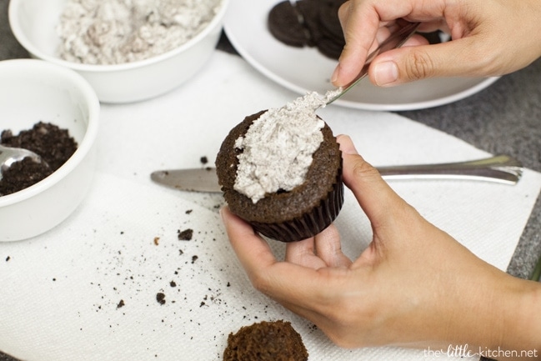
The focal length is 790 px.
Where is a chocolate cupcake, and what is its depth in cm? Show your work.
Pixel: (291, 183)
Endpoints: (252, 114), (314, 234)
Apparent size = sqrt((314 - 252)^2 + (234 - 114)^2) = 135 px
Real size ≈ 7.2 cm
Distance from the camera = focal length * real size / apparent size = 790 * 7.2 / 135 = 42.1 cm
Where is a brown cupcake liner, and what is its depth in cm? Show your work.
Pixel: (307, 219)
Endpoints: (270, 238), (343, 198)
Apparent size = sqrt((343 - 270)^2 + (238 - 198)^2) = 83 px
Real size ≈ 4.5 cm
Distance from the camera = focal length * real size / apparent size = 790 * 4.5 / 83 = 42.8 cm
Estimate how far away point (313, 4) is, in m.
0.604
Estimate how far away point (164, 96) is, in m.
0.566
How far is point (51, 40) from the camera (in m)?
0.567
